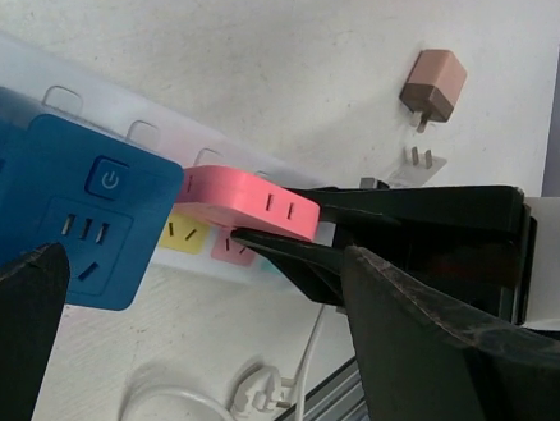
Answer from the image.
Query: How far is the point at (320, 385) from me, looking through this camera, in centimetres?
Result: The point at (320, 385) sits about 46.7 cm away.
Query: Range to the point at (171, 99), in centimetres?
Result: The point at (171, 99) sits about 27.0 cm away.
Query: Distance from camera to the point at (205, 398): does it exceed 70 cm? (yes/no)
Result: No.
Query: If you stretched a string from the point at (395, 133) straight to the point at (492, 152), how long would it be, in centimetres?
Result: Around 18.1 cm.
